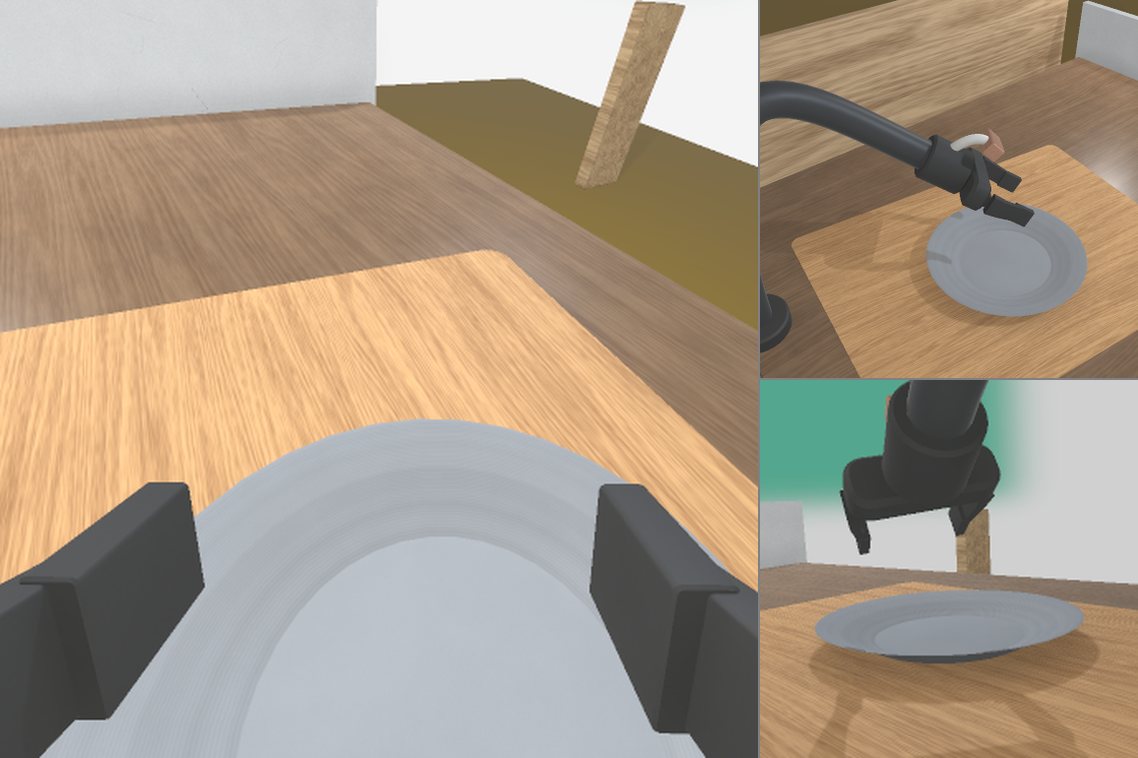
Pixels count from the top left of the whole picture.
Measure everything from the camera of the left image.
Between the plate near 391,621 and point 451,390, the one that lies farther from the camera is point 451,390.
Comparing point 116,98 with point 404,641, the object at greater depth is point 116,98.
Measured from the camera, point 540,408 is 25.1 cm away.
Given point 372,323 and point 463,718, the farther one from the lens is point 372,323.
A straight line from the plate near 391,621 to point 404,641 would be 0.8 cm long.
Point 463,718 and point 372,323 are 22.2 cm apart.
In this image, the depth of point 125,284 is roughly 32.8 cm.
